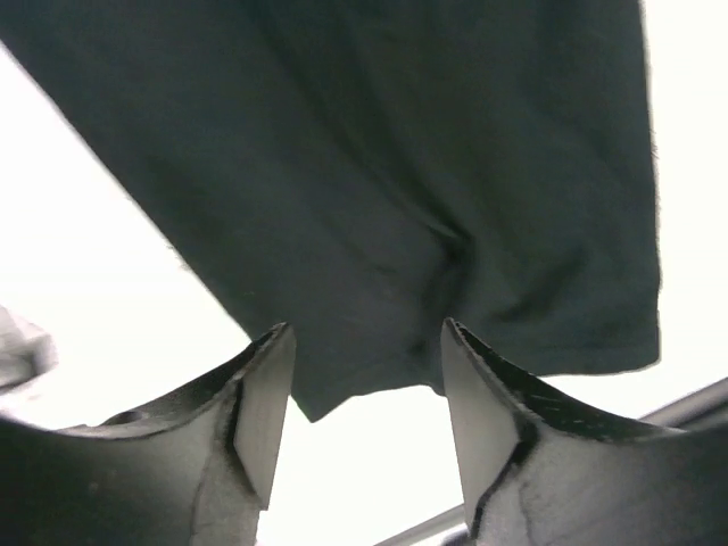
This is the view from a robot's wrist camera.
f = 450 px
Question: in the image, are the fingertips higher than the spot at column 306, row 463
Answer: Yes.

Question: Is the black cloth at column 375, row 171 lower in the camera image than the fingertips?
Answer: No.

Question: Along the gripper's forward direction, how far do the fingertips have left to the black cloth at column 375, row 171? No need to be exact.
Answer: Around 8 cm to go.

